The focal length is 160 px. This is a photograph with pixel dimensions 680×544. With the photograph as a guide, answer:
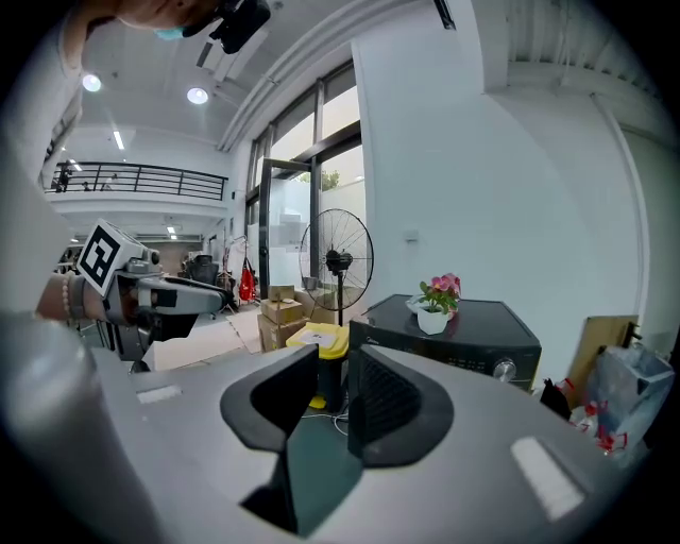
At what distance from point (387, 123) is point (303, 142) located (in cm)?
160.8

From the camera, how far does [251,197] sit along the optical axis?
121.79 inches

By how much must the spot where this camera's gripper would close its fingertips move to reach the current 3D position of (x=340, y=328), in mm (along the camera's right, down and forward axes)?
(17, 380, 987)

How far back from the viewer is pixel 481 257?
2.612ft

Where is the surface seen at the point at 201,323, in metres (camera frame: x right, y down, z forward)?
(-2.240, 0.910, 2.063)

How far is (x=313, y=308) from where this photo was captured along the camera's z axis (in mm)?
1469

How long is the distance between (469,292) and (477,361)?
2.462ft

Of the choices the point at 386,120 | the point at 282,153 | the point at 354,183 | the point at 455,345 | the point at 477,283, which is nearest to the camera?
the point at 455,345

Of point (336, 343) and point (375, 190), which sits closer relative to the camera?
point (336, 343)

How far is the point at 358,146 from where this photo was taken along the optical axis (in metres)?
1.617

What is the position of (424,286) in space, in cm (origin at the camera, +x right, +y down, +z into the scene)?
(24.7, 5.4, 43.3)

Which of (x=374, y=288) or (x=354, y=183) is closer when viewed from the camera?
(x=374, y=288)

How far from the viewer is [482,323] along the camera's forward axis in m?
0.397

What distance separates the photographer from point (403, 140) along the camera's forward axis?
1023mm

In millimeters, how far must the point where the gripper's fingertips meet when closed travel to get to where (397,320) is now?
487

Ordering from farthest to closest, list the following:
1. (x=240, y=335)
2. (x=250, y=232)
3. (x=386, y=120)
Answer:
(x=250, y=232) > (x=240, y=335) > (x=386, y=120)

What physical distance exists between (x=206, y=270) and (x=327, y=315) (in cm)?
222.8

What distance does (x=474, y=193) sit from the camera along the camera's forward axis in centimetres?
78.5

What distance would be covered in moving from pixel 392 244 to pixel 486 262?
0.650 m

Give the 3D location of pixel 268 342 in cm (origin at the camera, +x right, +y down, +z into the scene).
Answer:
(-66.5, 70.5, 135.9)

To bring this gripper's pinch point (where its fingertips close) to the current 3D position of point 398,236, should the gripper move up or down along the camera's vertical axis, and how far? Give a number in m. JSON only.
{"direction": "up", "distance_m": 0.286}

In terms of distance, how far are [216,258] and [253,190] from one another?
2.228m

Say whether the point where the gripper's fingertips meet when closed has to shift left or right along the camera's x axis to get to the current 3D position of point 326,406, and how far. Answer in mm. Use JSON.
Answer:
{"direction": "left", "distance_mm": 78}

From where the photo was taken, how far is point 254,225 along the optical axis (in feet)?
10.354

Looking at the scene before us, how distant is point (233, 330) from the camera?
1.957 m

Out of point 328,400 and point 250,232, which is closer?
point 328,400

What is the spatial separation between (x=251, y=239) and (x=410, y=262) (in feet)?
10.835
